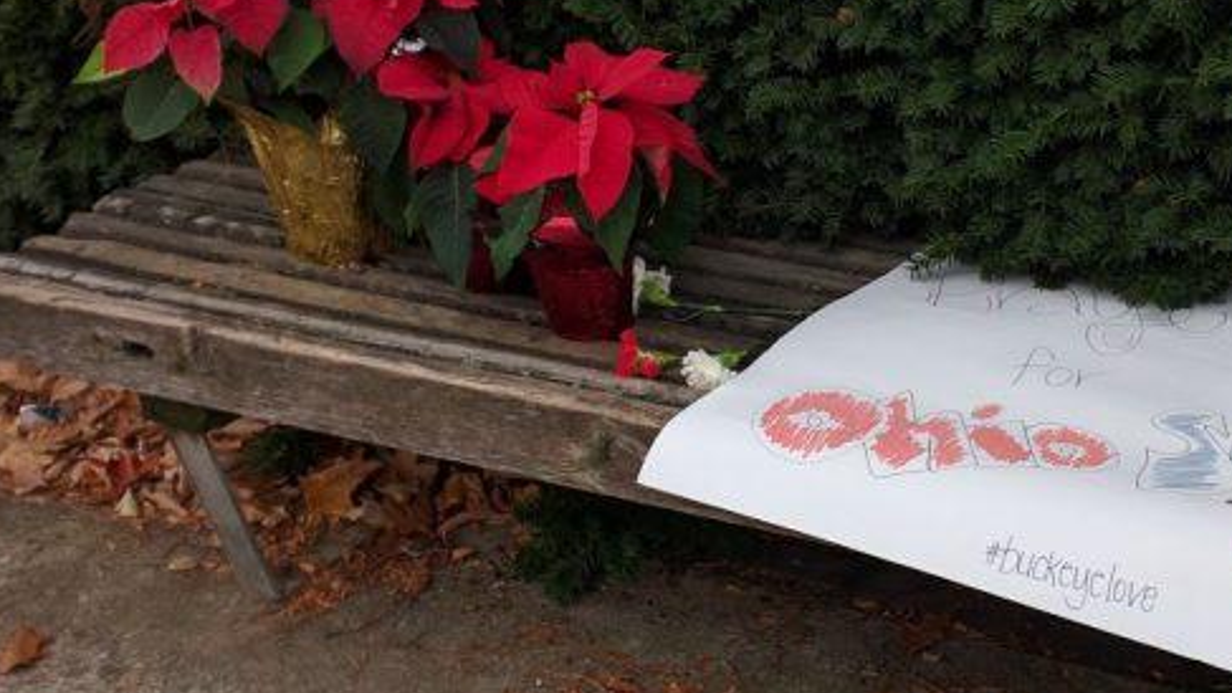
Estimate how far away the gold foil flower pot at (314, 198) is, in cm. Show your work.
Edges: (234, 109), (368, 262)
Actual size ≈ 34.1 cm
Apparent size = √((368 − 234)² + (262 − 109)²) = 203 px
Focal length ≈ 1980 px
Distance = focal length × actual size ÷ apparent size = 1980 × 34.1 ÷ 203 = 332.6 cm
